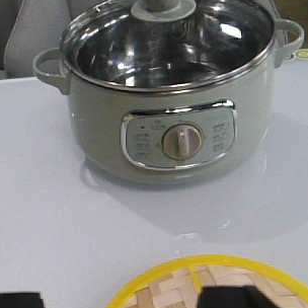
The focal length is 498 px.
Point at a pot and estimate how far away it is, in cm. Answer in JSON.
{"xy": [178, 90], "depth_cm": 48.2}
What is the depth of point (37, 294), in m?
0.098
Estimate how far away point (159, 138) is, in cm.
50.8
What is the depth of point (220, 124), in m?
0.507
